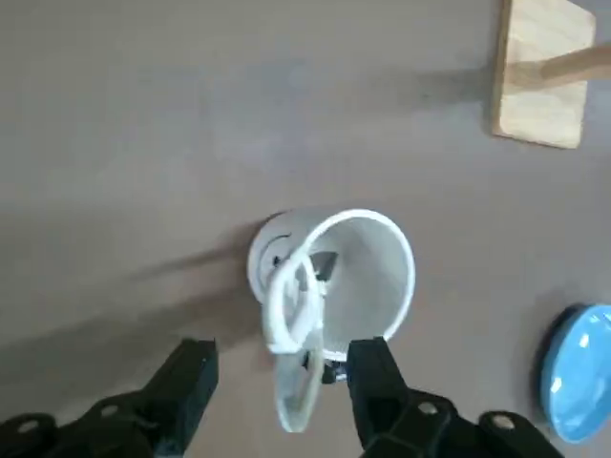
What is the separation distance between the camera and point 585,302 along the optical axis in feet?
1.752

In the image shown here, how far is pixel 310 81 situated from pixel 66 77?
16.8 cm

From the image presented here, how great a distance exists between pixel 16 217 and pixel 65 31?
0.376 feet

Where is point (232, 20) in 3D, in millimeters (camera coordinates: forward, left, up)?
(262, 54, 152)

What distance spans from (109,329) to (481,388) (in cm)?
41.3

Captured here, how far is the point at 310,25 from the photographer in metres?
0.290

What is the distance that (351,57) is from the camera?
311 millimetres

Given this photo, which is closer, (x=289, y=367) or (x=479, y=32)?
(x=289, y=367)

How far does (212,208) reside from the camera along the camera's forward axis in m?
0.270

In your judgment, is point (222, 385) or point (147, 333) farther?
point (222, 385)

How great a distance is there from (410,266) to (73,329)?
225 mm

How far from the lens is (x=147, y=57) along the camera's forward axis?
239 millimetres

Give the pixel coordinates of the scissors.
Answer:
[294, 329]

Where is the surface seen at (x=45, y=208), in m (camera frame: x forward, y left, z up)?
(0.223, 0.160, 0.015)

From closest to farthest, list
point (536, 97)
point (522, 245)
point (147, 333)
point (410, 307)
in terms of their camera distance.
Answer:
point (147, 333) < point (410, 307) < point (536, 97) < point (522, 245)

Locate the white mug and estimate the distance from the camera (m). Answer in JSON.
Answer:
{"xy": [368, 277], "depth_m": 0.276}

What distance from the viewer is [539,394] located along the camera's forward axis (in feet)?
1.649

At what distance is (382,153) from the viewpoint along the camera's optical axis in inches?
13.21

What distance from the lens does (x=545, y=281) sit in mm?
480
